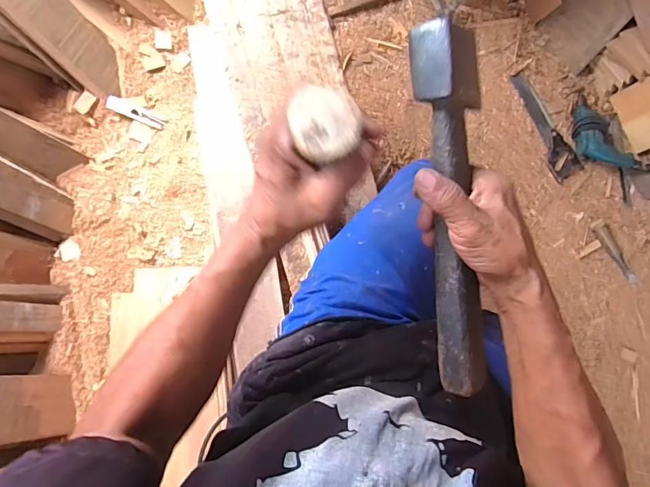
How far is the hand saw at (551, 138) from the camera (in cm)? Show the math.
Edges: (510, 76), (571, 176)
Actual span ≈ 35.4 cm
Apparent span = √((571 - 510)² + (176 - 76)²) = 117 px
Focal length ≈ 430 px
Depth = focal length · actual span / apparent span = 430 · 35.4 / 117 = 130.1 cm
